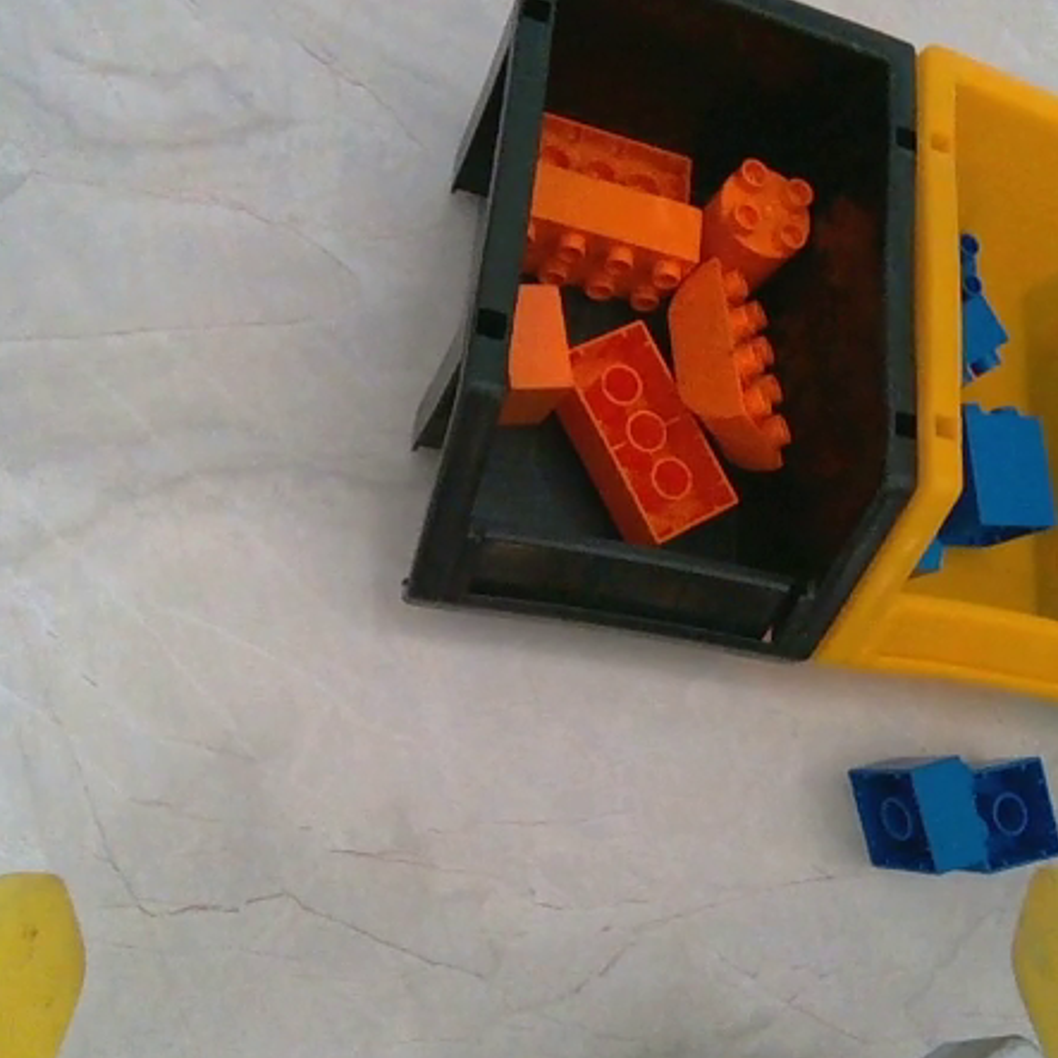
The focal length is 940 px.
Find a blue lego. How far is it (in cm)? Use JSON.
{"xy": [1006, 502], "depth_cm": 30.2}
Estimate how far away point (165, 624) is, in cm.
25.3
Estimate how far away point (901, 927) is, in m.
0.300
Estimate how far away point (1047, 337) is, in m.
0.356
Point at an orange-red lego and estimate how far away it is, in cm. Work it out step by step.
Location: (643, 450)
Edges: (588, 343), (686, 529)
Apparent size = √((686 - 588)² + (529 - 343)²) = 210 px
Physical size ≈ 6.4 cm
Distance from the camera = focal length · physical size / apparent size = 940 · 6.4 / 210 = 28.6 cm
